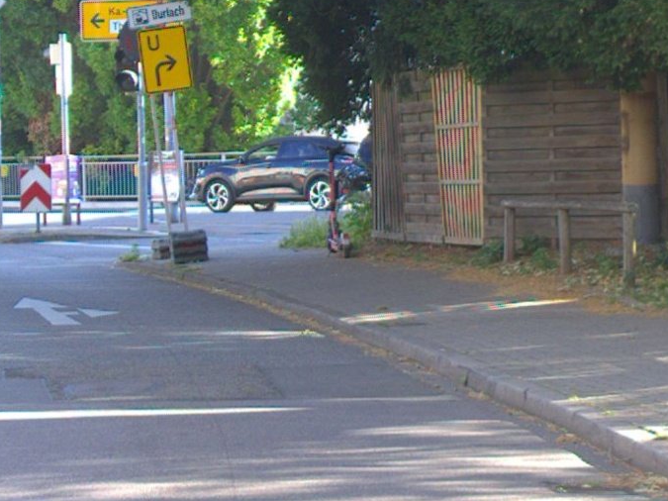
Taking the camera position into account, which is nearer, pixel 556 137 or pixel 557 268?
pixel 557 268

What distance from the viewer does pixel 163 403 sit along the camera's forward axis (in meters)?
18.4

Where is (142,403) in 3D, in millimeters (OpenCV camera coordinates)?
(-1045, 824, 18449)

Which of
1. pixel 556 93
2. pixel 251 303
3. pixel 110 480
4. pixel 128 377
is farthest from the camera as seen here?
pixel 556 93

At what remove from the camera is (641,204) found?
31558 mm

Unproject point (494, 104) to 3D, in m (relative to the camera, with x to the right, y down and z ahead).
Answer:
(1.57, -1.42, 33.20)

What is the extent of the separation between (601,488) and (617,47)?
14.0m

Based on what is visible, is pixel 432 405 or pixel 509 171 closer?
pixel 432 405

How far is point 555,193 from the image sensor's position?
3079 centimetres

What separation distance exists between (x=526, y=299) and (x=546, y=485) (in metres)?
11.9

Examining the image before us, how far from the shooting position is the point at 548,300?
26.0m

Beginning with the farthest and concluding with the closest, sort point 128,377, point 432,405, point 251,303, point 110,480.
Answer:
point 251,303 → point 128,377 → point 432,405 → point 110,480

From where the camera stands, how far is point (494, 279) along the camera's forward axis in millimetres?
28457

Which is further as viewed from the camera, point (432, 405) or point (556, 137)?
point (556, 137)

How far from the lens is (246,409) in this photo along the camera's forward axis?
17904 mm

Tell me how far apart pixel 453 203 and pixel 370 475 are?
68.3 feet

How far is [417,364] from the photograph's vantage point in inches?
839

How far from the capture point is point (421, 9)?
33.5 metres

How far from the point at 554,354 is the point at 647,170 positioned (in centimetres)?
1087

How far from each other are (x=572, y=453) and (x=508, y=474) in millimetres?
876

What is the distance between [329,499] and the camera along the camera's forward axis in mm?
13669

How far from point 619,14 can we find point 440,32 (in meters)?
5.54

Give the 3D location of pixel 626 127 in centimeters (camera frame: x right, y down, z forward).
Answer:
(271, -114, 3150)
